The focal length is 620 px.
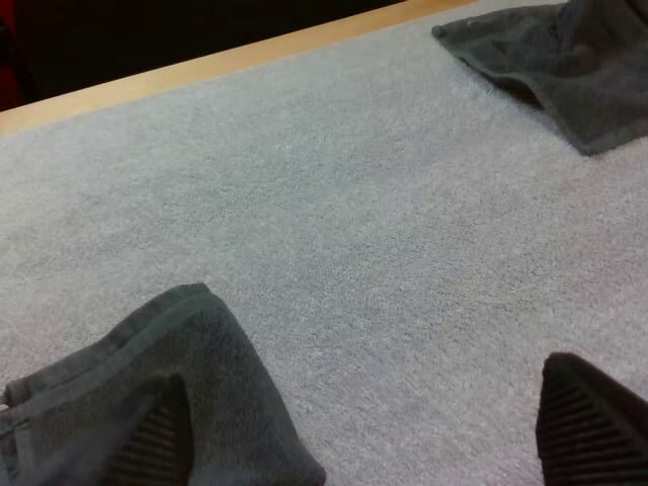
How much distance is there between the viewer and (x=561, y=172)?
46.9cm

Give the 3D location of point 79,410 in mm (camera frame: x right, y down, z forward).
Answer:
(-129, 78, 311)

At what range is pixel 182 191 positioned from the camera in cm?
50.5

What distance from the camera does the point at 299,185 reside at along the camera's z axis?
49.4 cm

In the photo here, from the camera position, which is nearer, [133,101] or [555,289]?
[555,289]

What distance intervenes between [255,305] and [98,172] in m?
0.22

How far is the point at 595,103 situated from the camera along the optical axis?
1.636 ft

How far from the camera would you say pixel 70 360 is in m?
0.34

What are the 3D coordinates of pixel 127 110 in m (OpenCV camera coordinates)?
(-0.204, -0.139, 0.602)

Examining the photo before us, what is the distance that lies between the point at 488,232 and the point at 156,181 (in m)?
0.28

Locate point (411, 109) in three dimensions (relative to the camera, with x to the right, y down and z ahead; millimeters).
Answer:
(67, -129, 551)

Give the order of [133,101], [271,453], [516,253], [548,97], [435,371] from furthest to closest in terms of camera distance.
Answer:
[133,101], [548,97], [516,253], [435,371], [271,453]

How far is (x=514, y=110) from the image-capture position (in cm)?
53.2

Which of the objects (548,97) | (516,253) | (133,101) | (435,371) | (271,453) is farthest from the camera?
(133,101)

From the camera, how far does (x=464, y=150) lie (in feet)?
1.65

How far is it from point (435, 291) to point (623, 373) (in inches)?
4.62

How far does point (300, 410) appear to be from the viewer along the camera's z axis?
349 mm

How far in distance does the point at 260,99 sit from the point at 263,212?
0.16 m

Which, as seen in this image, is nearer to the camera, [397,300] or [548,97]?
[397,300]

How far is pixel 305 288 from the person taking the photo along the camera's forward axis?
415mm

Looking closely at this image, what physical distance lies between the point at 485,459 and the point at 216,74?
47.4 centimetres

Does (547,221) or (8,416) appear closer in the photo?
(8,416)

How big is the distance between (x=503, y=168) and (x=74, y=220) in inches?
13.40
